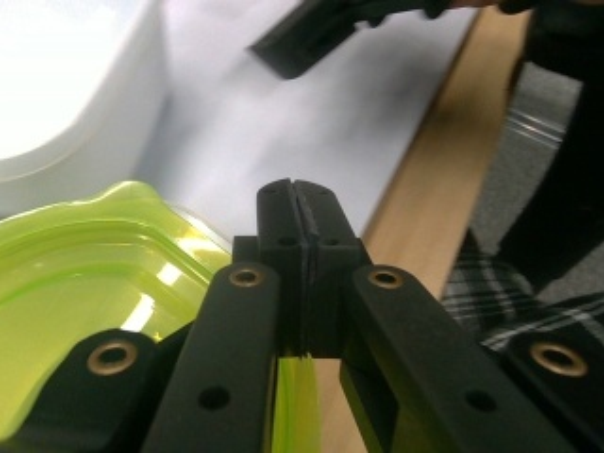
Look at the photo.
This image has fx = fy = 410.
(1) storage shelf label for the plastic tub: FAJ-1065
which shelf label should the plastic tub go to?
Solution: shelf FAJ-1065
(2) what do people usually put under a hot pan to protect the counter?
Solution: a trivet
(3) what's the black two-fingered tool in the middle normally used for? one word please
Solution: gripping
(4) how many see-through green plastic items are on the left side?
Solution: there's one green plastic item.
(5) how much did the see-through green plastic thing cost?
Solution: i can't tell the price from a photo.
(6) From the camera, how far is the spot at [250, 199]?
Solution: The camera is 0.193 m from the spot at [250, 199].
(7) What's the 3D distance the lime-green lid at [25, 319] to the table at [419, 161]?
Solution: Around 0.205 m.
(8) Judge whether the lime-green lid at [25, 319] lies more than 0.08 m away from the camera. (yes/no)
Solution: yes
